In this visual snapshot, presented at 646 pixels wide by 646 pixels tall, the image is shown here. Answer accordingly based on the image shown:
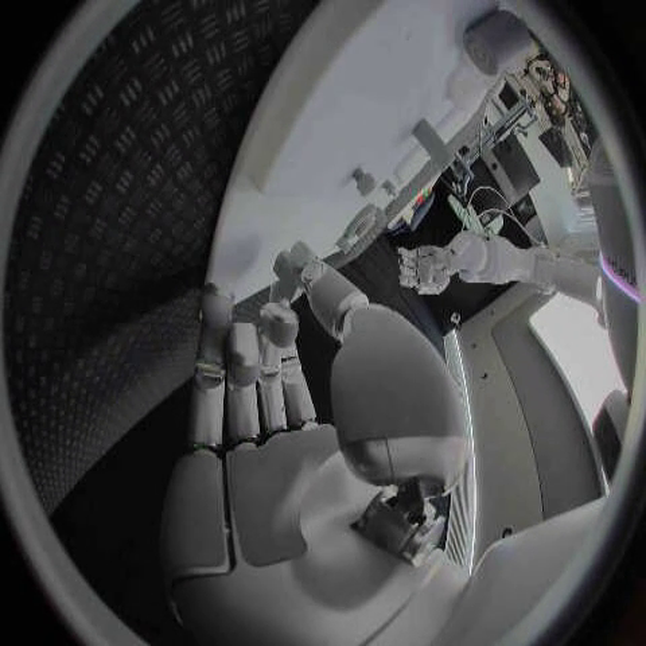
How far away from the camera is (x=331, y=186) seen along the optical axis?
0.340 feet

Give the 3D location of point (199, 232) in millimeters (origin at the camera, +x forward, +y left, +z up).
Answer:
(76, 60, 37)

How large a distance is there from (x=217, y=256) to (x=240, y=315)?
0.447 feet

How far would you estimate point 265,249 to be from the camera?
141 mm

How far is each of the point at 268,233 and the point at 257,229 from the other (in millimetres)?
16

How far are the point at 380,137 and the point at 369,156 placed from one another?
0.047 ft

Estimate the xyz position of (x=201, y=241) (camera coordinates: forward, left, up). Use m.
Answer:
(0.081, 0.062, 0.034)

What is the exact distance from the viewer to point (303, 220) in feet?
0.498

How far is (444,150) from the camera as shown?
94 mm

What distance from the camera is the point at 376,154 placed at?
0.105 meters

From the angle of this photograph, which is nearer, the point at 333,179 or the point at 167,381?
the point at 333,179

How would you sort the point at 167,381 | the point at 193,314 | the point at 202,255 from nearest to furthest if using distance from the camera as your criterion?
the point at 202,255 → the point at 193,314 → the point at 167,381

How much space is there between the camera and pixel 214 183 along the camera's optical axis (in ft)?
0.206

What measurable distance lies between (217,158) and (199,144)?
1.0cm

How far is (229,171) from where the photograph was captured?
0.064 m

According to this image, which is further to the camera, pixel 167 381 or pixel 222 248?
pixel 167 381

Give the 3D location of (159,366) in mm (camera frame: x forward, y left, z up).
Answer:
(121, 140, -32)

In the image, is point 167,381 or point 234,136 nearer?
point 234,136

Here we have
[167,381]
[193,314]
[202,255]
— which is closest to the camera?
[202,255]

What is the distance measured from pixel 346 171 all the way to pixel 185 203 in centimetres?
9.4

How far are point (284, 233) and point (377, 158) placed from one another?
91 mm

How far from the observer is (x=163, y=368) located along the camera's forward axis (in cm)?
12.9

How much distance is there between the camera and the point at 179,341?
127 millimetres
